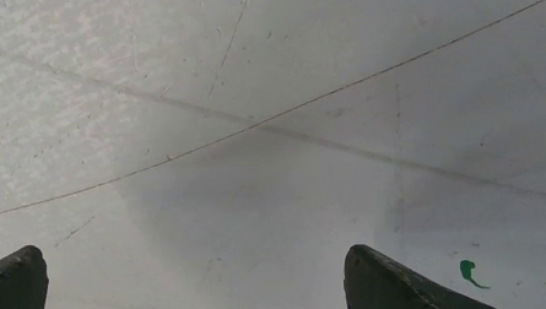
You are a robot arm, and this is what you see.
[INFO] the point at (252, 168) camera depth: 15.9cm
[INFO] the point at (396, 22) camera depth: 13.9cm
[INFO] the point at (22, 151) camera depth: 16.5cm
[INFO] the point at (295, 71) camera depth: 14.7cm
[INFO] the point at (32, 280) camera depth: 12.8cm
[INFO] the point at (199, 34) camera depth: 14.5cm
